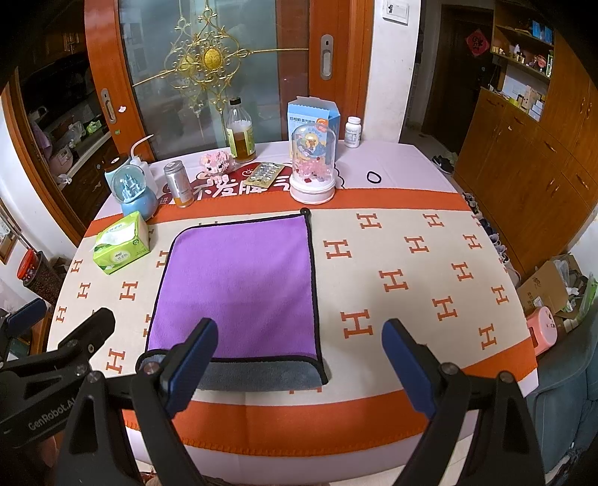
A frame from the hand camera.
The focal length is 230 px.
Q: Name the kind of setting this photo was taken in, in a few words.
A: A room in a home
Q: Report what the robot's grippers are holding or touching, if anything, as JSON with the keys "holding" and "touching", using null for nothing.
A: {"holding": null, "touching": null}
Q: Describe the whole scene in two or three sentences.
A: Dark robot arms reach in from the bottom of the view towards a table with a cream and orange patterned cover, where a purple cloth with black edging is laid out. Along the back of the table are a green tissue pack, a can, a bottle, a domed ornament and other small items. Behind it are a wood-framed glass door with a gold ornament and, to the right, wooden cabinets.
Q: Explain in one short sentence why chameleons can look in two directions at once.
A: Each of a chameleon's eyes can move independently of the other.
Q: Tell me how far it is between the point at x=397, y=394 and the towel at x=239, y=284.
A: In the real scene, the point at x=397, y=394 and the towel at x=239, y=284 are separated by 31.2 cm, point to point.
